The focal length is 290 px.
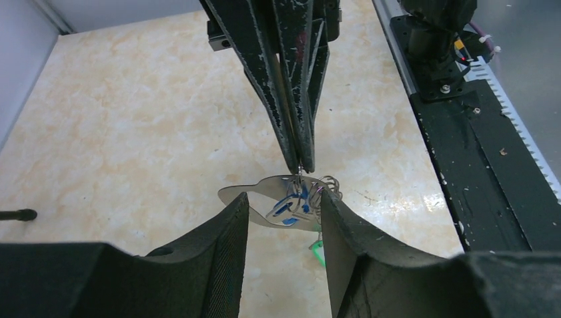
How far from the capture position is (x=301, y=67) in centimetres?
12.2

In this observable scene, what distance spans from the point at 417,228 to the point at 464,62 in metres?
0.277

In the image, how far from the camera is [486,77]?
431mm

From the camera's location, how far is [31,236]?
42.3 centimetres

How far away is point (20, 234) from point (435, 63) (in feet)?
2.223

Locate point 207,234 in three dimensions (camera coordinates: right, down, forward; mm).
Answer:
(-23, 23, 90)

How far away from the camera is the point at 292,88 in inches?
4.96

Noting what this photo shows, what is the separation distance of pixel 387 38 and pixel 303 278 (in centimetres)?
43.1

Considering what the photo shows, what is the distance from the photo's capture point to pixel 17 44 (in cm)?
60.9

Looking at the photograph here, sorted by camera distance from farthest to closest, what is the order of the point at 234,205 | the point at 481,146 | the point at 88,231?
the point at 88,231 → the point at 481,146 → the point at 234,205

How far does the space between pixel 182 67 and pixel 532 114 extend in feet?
1.891

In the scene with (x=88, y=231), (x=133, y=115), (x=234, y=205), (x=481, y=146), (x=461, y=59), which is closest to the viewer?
(x=234, y=205)

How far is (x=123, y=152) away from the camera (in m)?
0.474

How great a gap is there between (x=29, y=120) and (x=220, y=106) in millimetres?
383

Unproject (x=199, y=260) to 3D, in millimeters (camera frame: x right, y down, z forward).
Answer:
(-18, 22, 63)

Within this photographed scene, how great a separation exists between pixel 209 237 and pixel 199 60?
53.7 cm

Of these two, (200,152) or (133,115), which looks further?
(133,115)

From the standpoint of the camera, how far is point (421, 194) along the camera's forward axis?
0.364 meters

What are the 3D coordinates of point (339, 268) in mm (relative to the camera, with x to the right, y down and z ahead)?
(18, 33, 87)

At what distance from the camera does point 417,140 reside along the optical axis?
1.320 feet

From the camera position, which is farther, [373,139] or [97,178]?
[97,178]

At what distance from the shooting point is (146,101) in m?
0.526

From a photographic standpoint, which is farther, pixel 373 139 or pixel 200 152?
pixel 200 152
